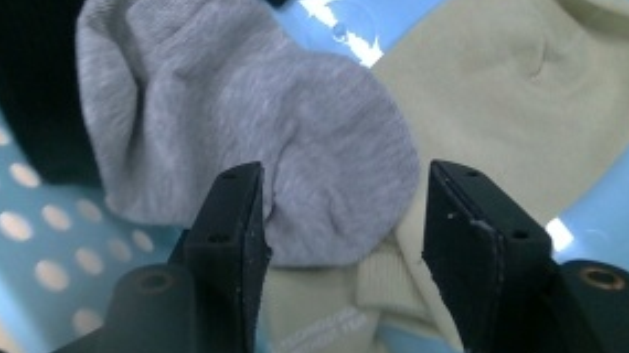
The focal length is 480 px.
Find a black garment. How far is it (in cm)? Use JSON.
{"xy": [12, 7], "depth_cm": 15.8}
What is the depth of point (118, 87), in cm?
13.9
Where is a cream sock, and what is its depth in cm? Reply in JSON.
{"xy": [519, 95], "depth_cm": 16.2}
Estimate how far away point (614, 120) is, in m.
0.157
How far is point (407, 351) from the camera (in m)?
0.169
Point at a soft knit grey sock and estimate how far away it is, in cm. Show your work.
Pixel: (246, 129)
Opposite edges: (76, 51), (407, 209)
Size in the image = sqrt((407 - 76)^2 + (209 - 51)^2) = 367 px
Real size ≈ 11.0 cm
Distance from the camera = focal length * real size / size in the image = 480 * 11.0 / 367 = 14.4 cm
